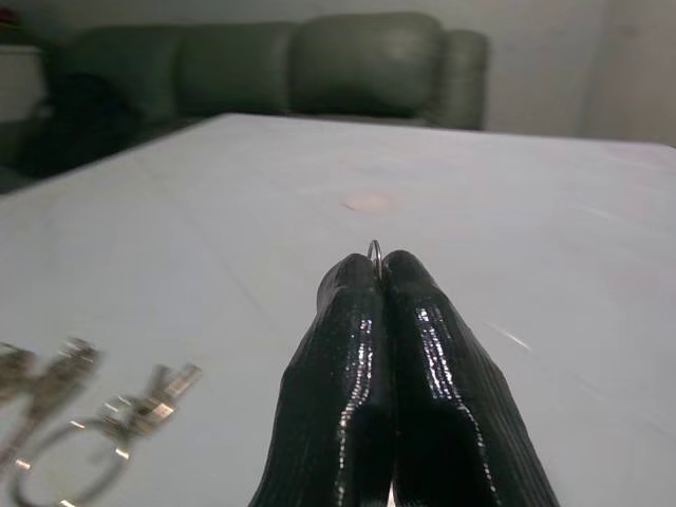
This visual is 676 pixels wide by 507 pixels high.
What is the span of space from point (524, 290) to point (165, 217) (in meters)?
0.314

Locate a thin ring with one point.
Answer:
(375, 255)

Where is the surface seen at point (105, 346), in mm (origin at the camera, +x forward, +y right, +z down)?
(232, -124, 53)

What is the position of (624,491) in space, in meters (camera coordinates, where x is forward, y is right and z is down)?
(0.158, 0.108, 0.089)

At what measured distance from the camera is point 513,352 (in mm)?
227

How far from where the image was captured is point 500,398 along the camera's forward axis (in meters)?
0.062

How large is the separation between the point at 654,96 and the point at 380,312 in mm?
1170

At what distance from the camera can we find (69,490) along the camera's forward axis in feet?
0.529

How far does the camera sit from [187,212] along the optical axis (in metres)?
0.409

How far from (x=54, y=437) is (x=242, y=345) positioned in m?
0.089

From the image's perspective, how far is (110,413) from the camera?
0.192 meters

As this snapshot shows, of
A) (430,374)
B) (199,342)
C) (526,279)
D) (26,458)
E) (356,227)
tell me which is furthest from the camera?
(356,227)

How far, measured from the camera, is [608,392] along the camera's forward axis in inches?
7.92

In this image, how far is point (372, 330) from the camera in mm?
68

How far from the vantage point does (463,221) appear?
1.259 feet

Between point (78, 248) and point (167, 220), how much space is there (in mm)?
77

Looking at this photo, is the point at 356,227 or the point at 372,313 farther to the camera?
the point at 356,227

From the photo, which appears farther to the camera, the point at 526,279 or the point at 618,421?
the point at 526,279
